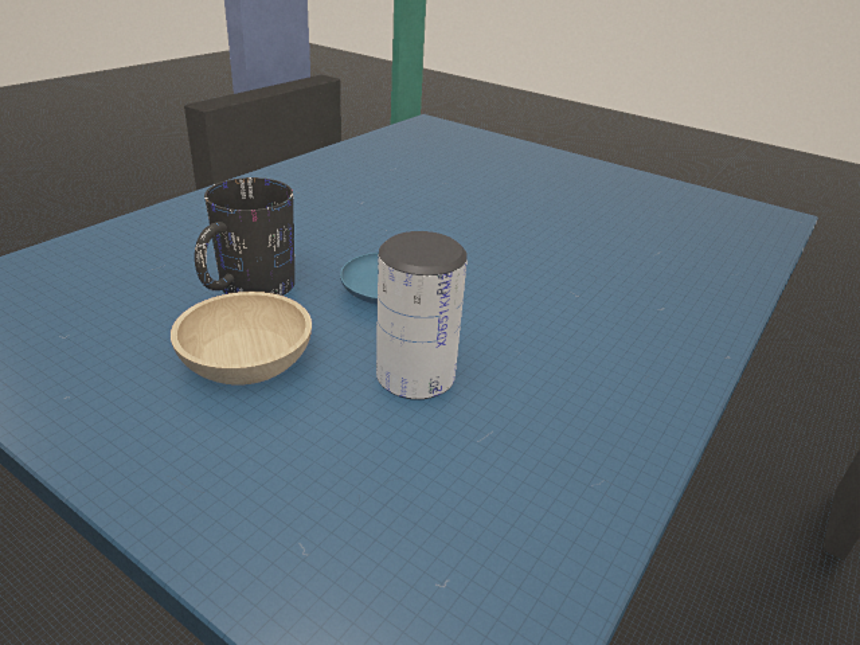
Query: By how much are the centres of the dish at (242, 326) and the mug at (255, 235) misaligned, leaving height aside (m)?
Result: 0.12 m.
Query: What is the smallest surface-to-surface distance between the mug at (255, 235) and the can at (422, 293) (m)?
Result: 0.14 m.
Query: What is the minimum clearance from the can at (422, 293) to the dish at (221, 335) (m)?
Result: 0.06 m.
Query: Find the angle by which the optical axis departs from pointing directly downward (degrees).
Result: 57°.
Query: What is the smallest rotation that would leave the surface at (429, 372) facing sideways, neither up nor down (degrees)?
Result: 0°.
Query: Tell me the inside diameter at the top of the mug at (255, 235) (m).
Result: 0.08 m.
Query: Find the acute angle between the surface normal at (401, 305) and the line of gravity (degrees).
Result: 90°.
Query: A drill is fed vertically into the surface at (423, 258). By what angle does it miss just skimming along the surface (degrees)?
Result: 90°.
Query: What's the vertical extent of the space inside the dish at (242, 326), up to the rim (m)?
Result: 0.03 m.
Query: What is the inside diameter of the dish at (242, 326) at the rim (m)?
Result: 0.10 m.
